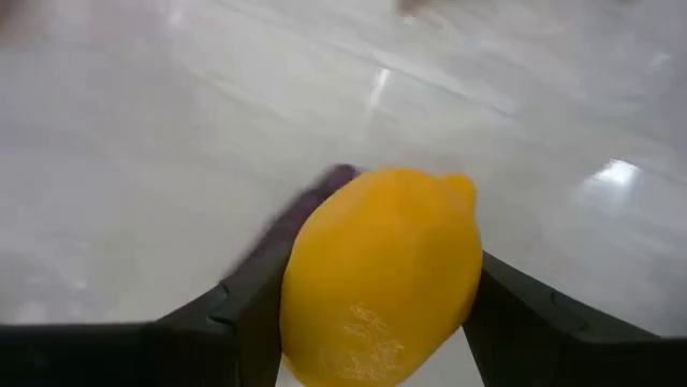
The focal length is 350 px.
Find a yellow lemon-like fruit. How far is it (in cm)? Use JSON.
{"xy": [384, 267], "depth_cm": 7.3}
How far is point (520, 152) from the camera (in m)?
0.163
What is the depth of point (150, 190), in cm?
20.8
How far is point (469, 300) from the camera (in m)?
0.083
